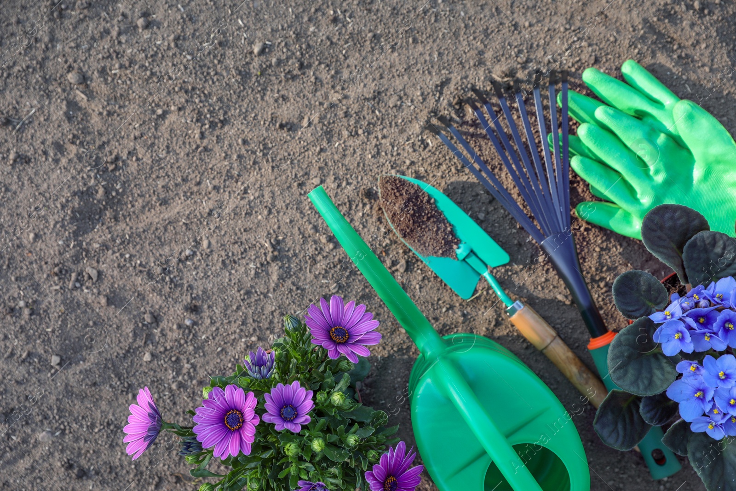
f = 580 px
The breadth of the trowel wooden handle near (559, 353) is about 0.8 inches.
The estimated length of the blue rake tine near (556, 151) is 6.1 inches.
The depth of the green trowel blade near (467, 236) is 23.4 inches.
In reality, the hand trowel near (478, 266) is 2.4 inches wide.
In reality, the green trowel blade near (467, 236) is 2.7 inches wide.
